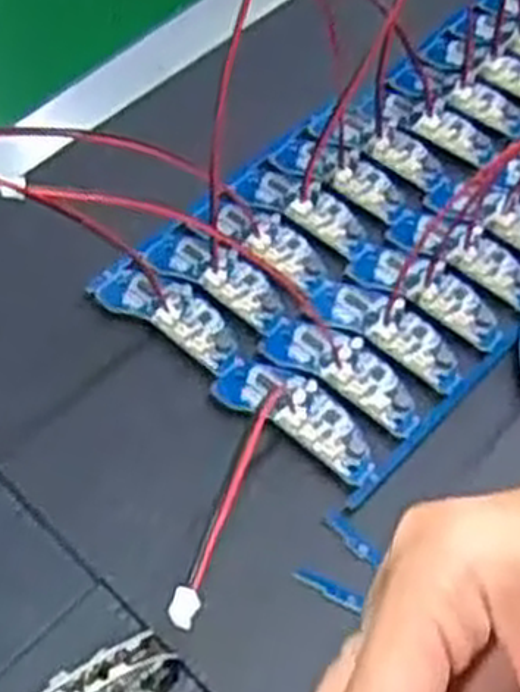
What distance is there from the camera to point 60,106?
54.4cm

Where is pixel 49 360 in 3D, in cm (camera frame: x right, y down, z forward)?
(-8.3, 0.6, 44.0)

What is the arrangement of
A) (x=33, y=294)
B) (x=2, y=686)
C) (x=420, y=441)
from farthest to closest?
(x=33, y=294), (x=420, y=441), (x=2, y=686)

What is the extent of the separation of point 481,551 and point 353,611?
0.416 feet

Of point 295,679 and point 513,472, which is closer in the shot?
point 295,679

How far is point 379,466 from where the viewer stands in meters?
0.41

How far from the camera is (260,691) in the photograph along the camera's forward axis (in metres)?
0.37

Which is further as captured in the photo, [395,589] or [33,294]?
[33,294]

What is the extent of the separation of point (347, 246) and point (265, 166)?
0.06 meters

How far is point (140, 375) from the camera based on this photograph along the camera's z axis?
0.44 m

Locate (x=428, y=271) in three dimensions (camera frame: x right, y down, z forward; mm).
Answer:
(68, -31, 456)

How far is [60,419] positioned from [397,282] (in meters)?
0.14

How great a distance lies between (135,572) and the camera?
386mm

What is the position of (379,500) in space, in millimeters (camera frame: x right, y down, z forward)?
(42, 53, 406)

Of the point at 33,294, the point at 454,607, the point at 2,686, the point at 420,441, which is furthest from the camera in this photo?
the point at 33,294

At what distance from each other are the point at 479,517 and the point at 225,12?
0.35 meters

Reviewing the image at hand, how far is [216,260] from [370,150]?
0.319 ft

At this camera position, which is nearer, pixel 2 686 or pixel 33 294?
pixel 2 686

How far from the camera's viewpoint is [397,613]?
0.26m

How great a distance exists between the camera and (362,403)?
1.392 feet

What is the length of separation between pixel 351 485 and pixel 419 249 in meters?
0.11

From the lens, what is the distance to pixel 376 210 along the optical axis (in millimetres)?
482

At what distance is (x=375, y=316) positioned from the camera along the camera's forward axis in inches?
17.55
